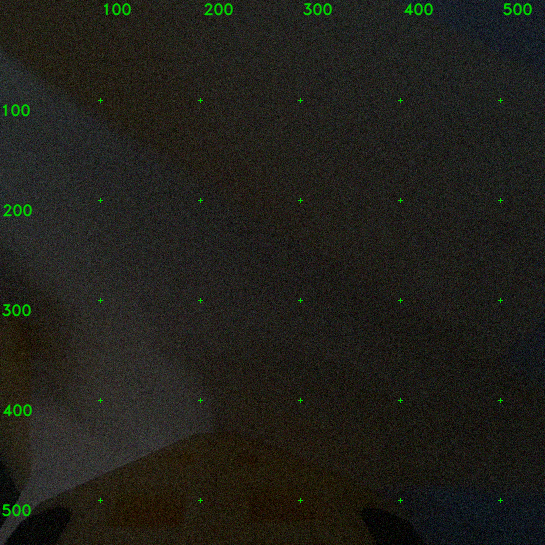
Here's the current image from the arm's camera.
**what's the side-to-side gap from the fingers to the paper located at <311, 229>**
0.013 meters to the right

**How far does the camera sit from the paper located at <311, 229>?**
0.069 meters

